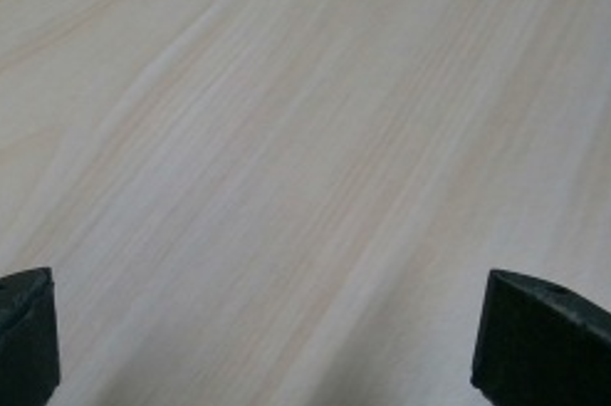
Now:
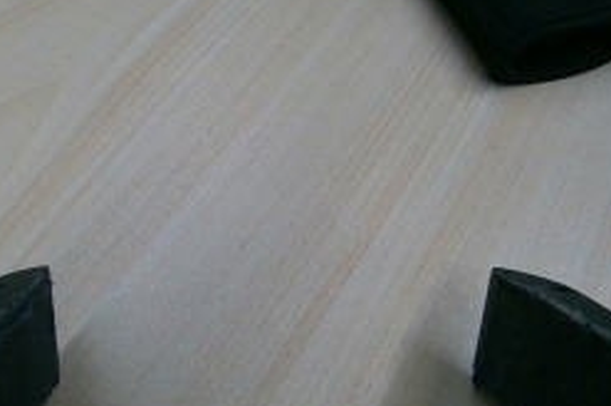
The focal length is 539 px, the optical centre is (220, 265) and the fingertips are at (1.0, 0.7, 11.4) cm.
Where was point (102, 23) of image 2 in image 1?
[104, 64]
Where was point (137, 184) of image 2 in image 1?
[138, 225]
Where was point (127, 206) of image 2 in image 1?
[130, 245]
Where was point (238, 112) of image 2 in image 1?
[229, 156]
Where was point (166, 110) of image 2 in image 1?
[165, 152]
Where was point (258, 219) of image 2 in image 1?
[246, 259]
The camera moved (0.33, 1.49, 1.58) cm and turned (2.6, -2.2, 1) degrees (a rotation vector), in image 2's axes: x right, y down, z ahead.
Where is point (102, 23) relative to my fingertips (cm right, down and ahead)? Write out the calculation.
Same point in image 1: (104, 64)
Lens distortion: small
Corrected for the turn = (104, 64) rotated by (-2.6, 2.2, -1) degrees = (124, 95)
Shift in y = 95 - 23 = 72 px
Pixels from centre = 95 - 265 = -170 px
Depth = (focal length * move down - pixels from centre * move ahead) / shift = (539 * 1.49 - (-170) * 1.58) / 72 = (803.11 - (-268.6)) / 72 = 1071.71 / 72 = 14.9 cm
Right of the camera = (x - centre x) * depth / focal length = (102 - 220) * 14.9 / 539 = -3.3 cm
Down from the camera = (y - centre y) * depth / focal length = (23 - 265) * 14.9 / 539 = -6.7 cm
Offset = (right, down, depth) - fingertips = (-3.3, -6.7, 14.9) - (1.0, 0.7, 11.4) = (-4.3, -7.4, 3.5) cm
If I closed now, would that point be between the fingertips? no
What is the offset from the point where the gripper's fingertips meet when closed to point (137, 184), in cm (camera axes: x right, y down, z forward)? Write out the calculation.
Same point in image 1: (138, 225)
Lens distortion: small
Corrected for the turn = (138, 225) rotated by (-2.6, 2.2, -1) degrees = (159, 251)
Shift in y = 251 - 184 = 67 px
Pixels from centre = 251 - 265 = -14 px
Depth = (focal length * move down - pixels from centre * move ahead) / shift = (539 * 1.49 - (-14) * 1.58) / 67 = (803.11 - (-22.12)) / 67 = 825.23 / 67 = 12.3 cm
Right of the camera = (x - centre x) * depth / focal length = (137 - 220) * 12.3 / 539 = -1.9 cm
Down from the camera = (y - centre y) * depth / focal length = (184 - 265) * 12.3 / 539 = -1.8 cm
Offset = (right, down, depth) - fingertips = (-1.9, -1.8, 12.3) - (1.0, 0.7, 11.4) = (-2.9, -2.5, 0.9) cm
If I closed now, would that point be between the fingertips? no
